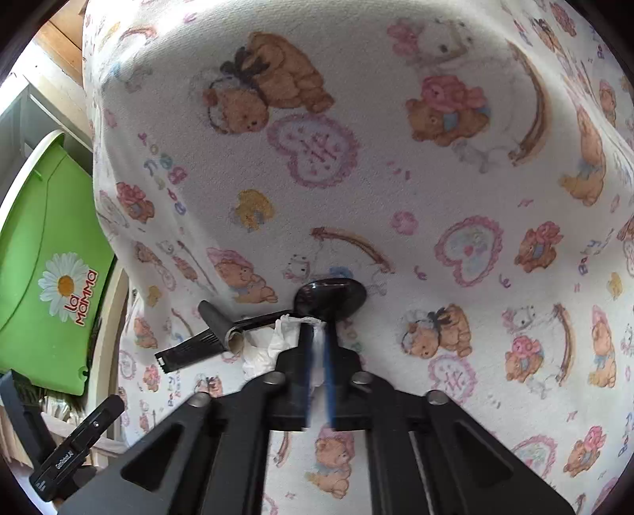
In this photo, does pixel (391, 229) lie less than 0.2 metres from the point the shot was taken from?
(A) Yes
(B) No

(A) Yes

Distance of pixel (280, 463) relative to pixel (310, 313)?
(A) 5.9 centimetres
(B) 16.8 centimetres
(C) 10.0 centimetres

(C) 10.0 centimetres

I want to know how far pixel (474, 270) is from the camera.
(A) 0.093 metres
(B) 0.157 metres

(A) 0.093 metres

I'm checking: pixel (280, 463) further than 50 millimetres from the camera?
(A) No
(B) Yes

(B) Yes

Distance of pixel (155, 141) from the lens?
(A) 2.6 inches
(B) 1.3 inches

(A) 2.6 inches

